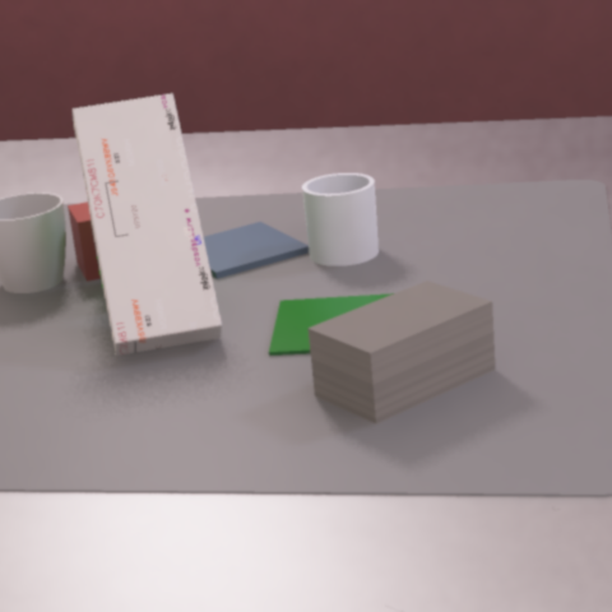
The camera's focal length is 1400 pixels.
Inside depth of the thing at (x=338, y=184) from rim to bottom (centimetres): 3.8
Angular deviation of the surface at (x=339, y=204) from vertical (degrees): 0
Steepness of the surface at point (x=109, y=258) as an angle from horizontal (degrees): 48
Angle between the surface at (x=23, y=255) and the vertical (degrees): 8
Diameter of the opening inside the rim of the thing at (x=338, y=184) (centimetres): 3.7
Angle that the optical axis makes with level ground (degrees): 22
